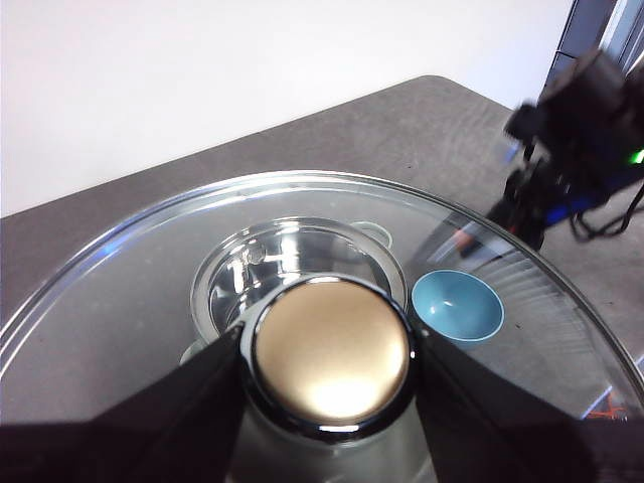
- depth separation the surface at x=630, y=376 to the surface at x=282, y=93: 32.7 inches.
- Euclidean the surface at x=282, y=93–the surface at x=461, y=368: 38.4 inches.
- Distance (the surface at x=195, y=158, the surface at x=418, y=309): 22.2 inches.
